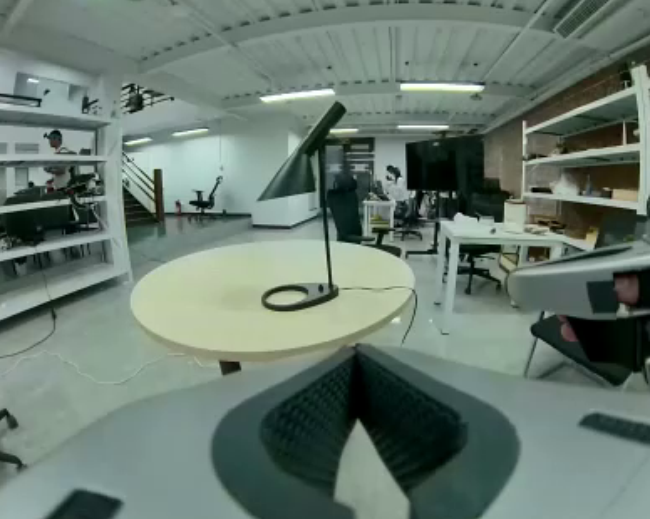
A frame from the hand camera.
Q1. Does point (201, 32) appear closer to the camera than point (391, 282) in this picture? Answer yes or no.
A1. no

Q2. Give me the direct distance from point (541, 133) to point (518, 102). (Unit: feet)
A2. 6.0

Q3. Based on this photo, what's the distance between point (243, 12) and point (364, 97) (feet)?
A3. 10.5

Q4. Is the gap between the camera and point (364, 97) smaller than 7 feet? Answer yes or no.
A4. no

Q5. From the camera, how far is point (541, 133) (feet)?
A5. 8.3

